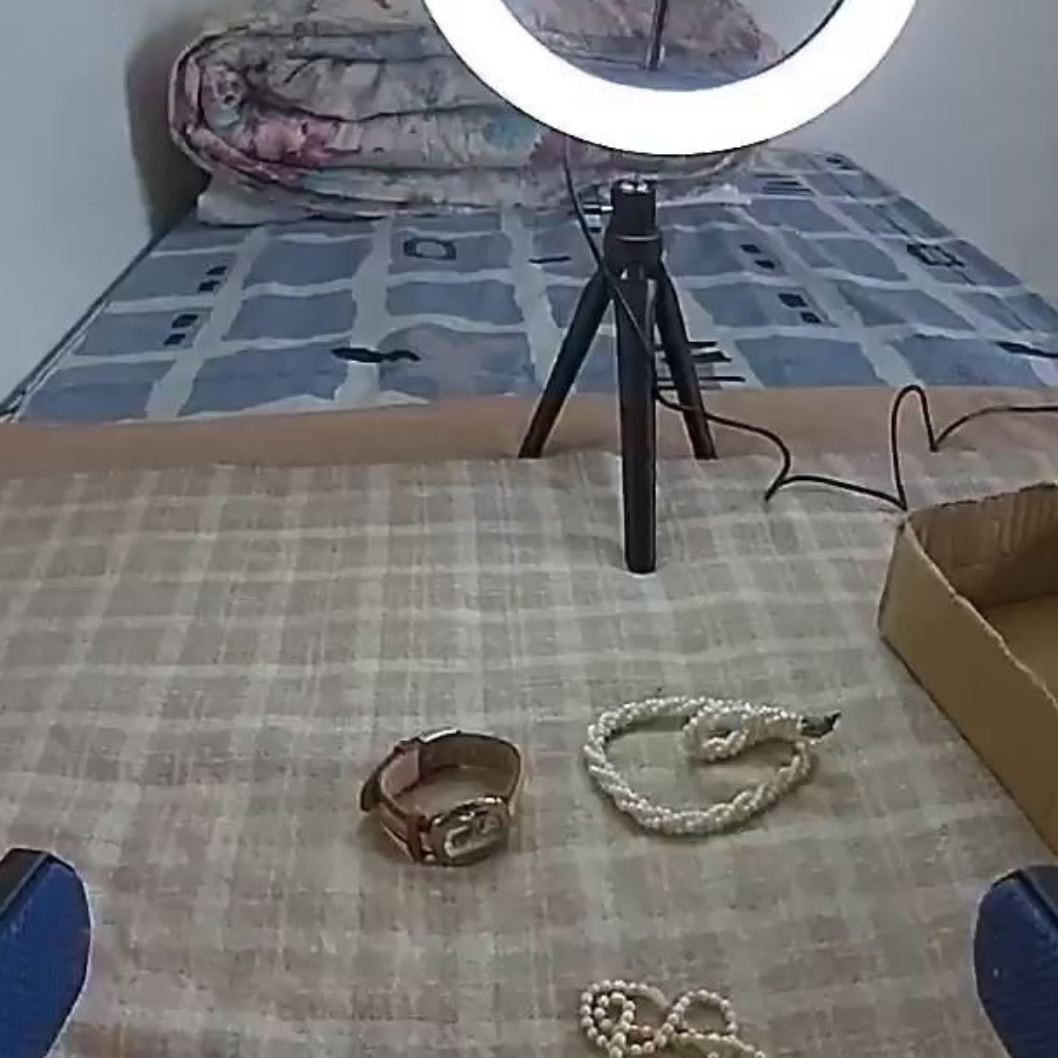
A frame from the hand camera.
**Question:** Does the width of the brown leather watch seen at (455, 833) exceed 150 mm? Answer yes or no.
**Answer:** no

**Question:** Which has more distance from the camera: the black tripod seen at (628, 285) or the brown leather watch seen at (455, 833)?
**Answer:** the black tripod

